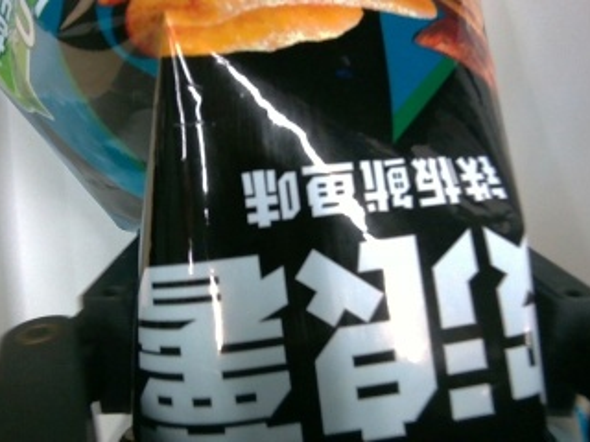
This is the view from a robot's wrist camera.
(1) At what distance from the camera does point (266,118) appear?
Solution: Point (266,118) sits about 63 mm away.
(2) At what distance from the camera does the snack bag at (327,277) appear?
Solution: The snack bag at (327,277) sits about 62 mm away.
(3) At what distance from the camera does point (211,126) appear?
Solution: Point (211,126) sits about 62 mm away.
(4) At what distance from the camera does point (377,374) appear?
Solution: Point (377,374) sits about 61 mm away.
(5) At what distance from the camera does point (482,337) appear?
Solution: Point (482,337) sits about 64 mm away.
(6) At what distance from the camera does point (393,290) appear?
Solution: Point (393,290) sits about 63 mm away.
